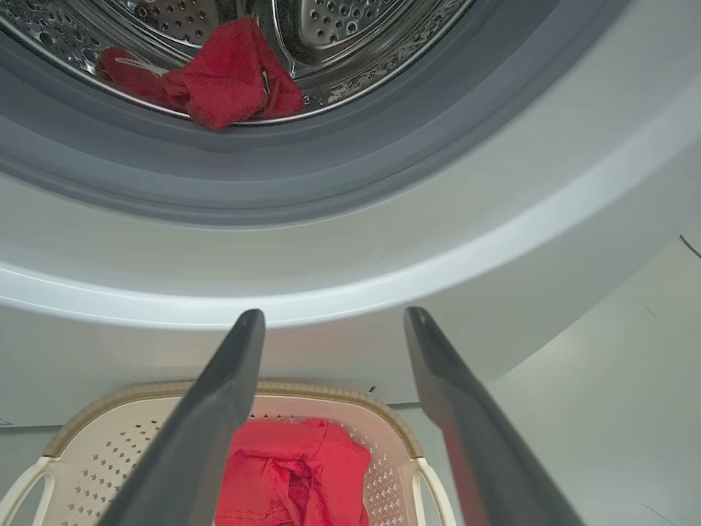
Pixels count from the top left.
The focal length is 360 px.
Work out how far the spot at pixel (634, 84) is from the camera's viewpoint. Roughly 14.4 cm.
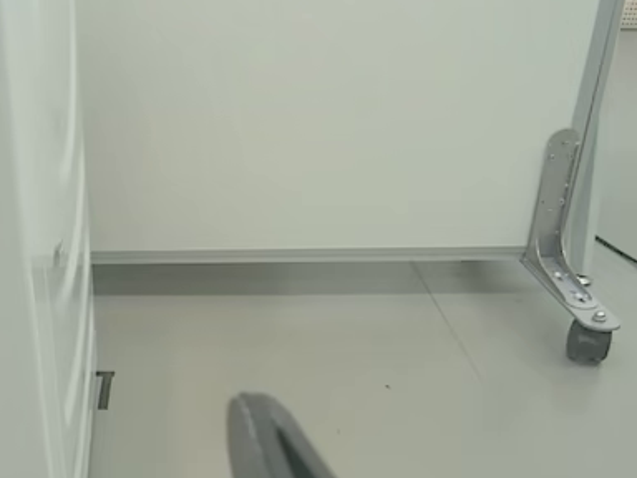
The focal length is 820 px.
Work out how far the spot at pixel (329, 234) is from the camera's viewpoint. Roughly 109.4 cm.
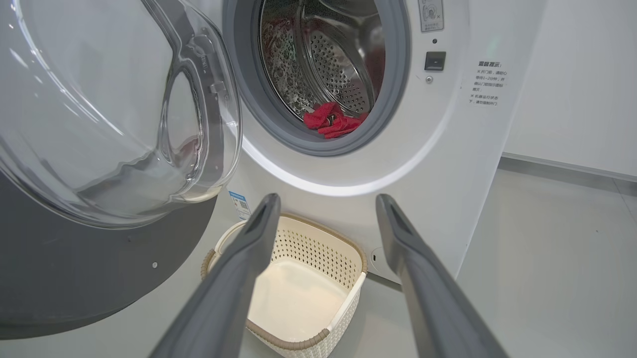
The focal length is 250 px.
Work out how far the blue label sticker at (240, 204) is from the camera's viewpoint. Roughly 65.0 cm.
